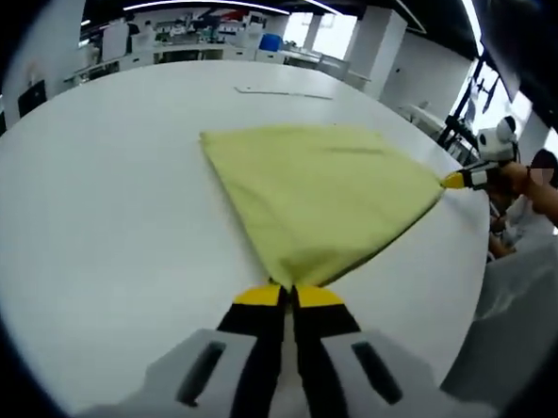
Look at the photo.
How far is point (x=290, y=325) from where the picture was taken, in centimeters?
11.1
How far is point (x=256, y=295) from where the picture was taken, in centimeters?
9.8
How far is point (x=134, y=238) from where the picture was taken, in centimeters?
12.9
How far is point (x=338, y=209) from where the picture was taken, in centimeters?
18.3
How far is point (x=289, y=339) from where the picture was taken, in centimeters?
10.6
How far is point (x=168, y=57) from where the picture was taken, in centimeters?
197.2
